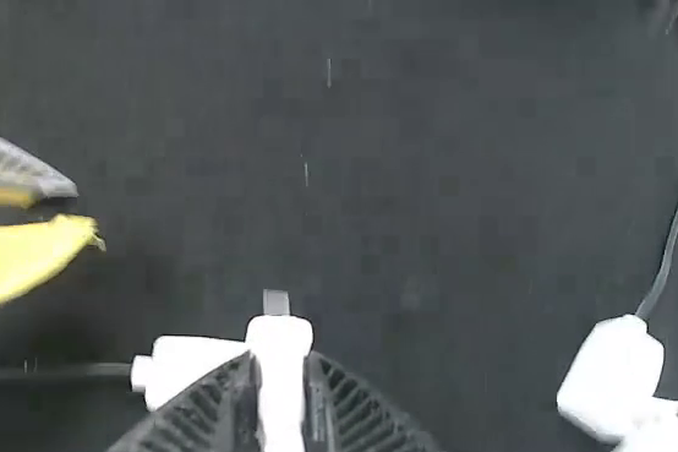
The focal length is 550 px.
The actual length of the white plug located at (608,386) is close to 56 mm.
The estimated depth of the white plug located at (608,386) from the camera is 237 mm.
